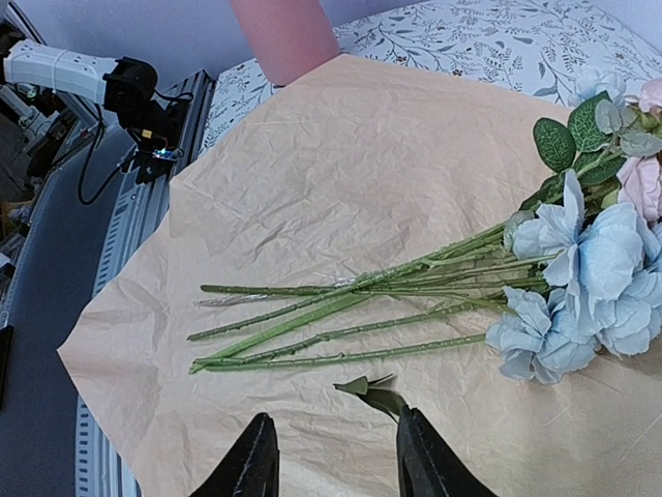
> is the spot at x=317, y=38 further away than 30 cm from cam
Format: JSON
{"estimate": true}
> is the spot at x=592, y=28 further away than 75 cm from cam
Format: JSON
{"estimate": false}
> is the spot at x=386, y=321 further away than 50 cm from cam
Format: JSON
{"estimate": false}
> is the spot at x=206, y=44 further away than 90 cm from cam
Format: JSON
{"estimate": false}
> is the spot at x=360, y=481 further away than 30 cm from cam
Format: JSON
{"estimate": false}
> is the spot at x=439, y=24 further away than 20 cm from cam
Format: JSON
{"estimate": true}
